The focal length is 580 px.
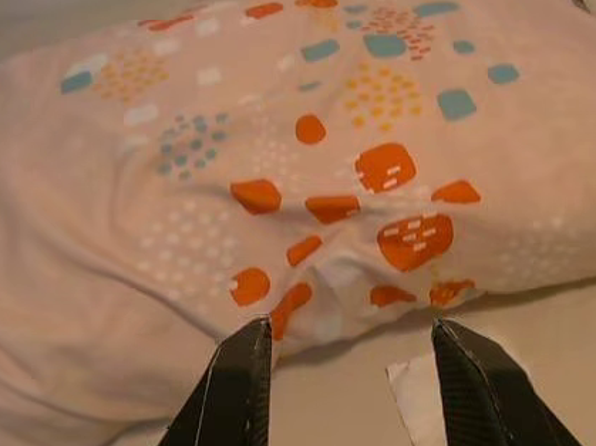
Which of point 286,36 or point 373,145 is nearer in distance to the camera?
point 373,145

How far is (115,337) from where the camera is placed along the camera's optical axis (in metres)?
0.342

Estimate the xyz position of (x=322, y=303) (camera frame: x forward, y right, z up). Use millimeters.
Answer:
(350, 15, -49)

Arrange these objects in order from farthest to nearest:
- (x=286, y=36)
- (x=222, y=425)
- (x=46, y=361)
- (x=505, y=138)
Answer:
(x=286, y=36) > (x=505, y=138) > (x=46, y=361) > (x=222, y=425)

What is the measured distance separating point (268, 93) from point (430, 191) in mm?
128

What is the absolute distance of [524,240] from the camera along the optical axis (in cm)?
35.9

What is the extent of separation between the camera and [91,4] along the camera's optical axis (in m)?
0.928

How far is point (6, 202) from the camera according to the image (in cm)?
37.6

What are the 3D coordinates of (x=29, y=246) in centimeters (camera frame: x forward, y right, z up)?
(35.7, -16.6, -1.5)

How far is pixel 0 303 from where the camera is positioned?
1.138 ft

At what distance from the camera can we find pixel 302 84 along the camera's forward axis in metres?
0.394

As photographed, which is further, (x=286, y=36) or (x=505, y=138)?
(x=286, y=36)

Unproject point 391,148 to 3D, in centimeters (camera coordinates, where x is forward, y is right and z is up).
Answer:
(36.5, 5.9, 4.6)

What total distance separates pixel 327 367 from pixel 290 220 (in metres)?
0.136

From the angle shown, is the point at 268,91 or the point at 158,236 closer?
the point at 158,236

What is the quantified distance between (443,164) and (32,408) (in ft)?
0.960

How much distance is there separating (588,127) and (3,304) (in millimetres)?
389

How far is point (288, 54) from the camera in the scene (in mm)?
418

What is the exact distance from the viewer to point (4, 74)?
0.481 m

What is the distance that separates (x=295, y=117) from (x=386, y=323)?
0.510 ft

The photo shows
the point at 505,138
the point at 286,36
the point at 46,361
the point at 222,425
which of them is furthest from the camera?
the point at 286,36

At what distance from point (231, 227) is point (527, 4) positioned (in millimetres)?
308

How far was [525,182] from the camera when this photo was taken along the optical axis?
14.24 inches
